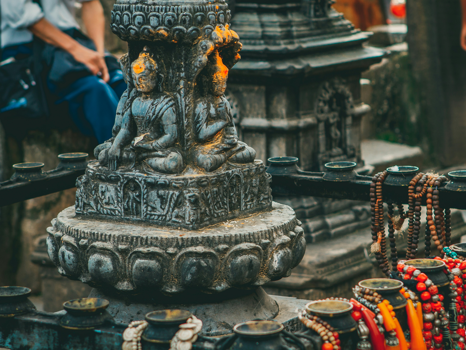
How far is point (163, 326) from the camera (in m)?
3.037
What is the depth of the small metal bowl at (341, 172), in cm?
507.8
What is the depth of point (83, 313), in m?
3.180
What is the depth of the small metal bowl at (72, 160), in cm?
538.7
